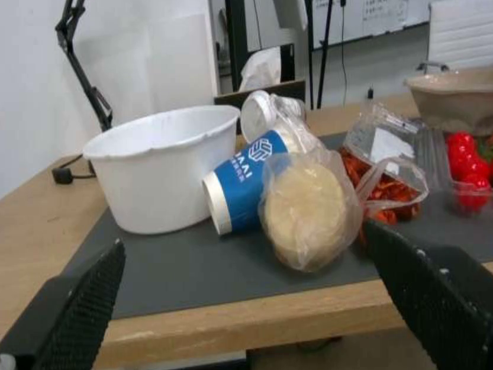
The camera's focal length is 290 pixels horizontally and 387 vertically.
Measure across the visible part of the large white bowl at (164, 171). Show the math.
Actual size ≈ 17.9 cm
Opposite edges: (103, 190), (234, 151)
Size in the image = √((234 − 103)² + (190 − 151)²) = 137 px
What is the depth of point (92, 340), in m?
0.093
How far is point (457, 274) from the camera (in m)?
0.079
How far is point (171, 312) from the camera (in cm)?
26.6
